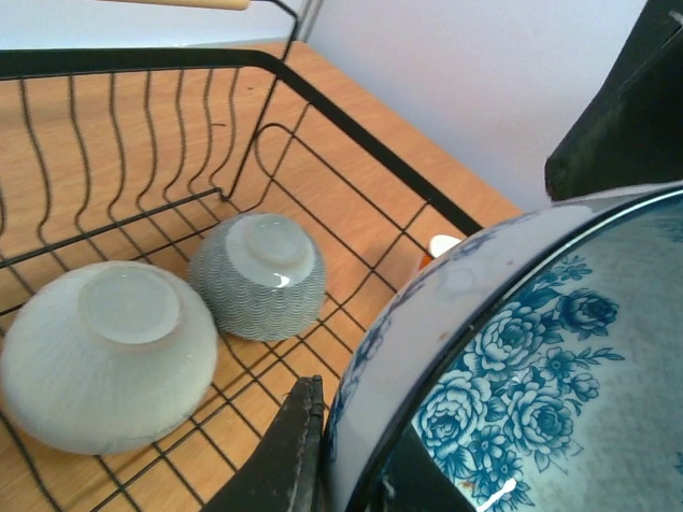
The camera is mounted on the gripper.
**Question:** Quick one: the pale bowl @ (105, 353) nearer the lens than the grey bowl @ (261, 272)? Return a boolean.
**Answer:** true

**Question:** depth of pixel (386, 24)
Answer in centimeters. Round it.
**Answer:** around 76 cm

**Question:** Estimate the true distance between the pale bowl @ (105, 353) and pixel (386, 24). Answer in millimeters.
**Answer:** around 751 mm

